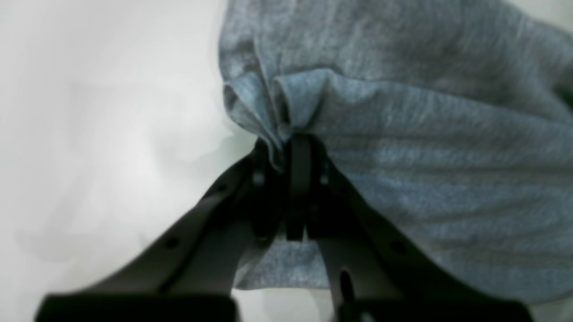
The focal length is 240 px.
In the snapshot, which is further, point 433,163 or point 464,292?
point 433,163

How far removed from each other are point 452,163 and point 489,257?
0.071 m

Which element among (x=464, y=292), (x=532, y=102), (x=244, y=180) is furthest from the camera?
(x=532, y=102)

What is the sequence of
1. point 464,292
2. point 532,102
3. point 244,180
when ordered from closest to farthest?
point 464,292 → point 244,180 → point 532,102

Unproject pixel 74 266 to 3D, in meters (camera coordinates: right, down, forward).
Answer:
(-0.138, 0.066, 0.152)

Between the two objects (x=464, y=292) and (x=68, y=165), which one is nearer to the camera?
(x=464, y=292)

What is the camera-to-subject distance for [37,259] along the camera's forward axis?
0.148 metres

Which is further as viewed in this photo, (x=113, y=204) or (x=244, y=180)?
(x=113, y=204)

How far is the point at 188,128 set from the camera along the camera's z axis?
13.2cm

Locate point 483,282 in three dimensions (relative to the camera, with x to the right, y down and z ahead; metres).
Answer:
(0.125, 0.077, 0.156)

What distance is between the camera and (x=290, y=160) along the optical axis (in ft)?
0.313

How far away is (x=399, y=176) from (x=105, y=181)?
167 millimetres

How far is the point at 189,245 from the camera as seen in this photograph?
62mm

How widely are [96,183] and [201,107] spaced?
75 mm

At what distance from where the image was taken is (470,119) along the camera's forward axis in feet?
0.408

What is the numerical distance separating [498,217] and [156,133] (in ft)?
0.666

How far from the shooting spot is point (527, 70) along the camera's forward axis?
12.1 centimetres

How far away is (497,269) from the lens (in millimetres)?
155

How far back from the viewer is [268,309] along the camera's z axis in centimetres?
16.8

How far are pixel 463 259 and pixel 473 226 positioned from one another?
0.023 meters

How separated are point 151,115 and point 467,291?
145mm

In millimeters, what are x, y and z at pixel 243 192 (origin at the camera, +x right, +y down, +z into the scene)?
(-17, 10, 86)

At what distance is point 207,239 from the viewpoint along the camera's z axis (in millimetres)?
66
